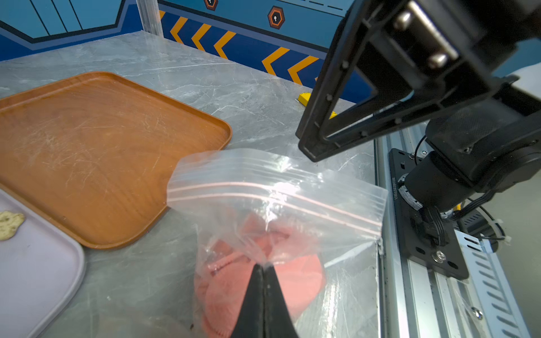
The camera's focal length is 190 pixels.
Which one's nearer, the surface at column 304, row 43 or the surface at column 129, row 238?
the surface at column 129, row 238
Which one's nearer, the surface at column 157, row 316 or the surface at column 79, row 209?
the surface at column 157, row 316
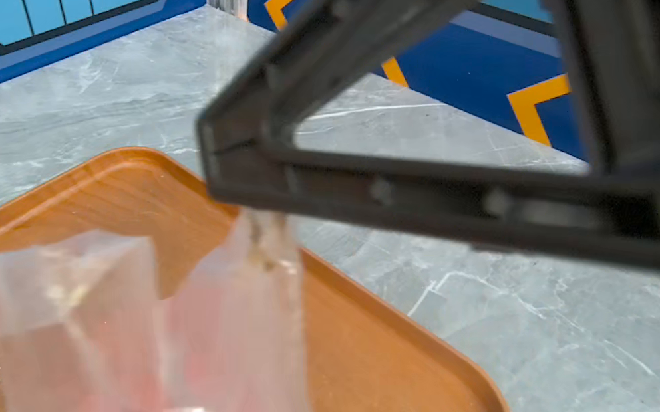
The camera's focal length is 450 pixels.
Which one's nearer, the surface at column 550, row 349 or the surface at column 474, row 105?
the surface at column 550, row 349
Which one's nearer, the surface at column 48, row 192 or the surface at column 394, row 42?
the surface at column 394, row 42
